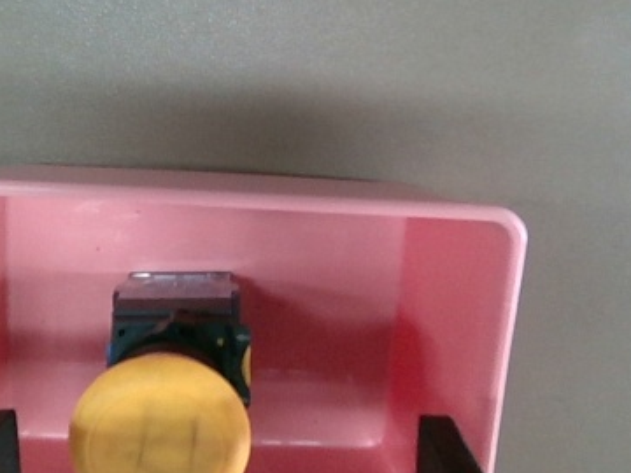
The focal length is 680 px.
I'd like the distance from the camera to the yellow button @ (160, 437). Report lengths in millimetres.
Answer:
145 mm
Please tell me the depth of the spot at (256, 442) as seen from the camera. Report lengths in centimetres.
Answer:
24.1 cm
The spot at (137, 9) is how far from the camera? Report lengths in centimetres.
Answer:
20.3 cm
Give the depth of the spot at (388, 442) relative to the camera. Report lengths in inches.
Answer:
9.6 in
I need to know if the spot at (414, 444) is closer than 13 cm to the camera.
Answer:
no
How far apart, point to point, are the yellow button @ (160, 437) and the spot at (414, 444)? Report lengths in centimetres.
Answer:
10.1 cm
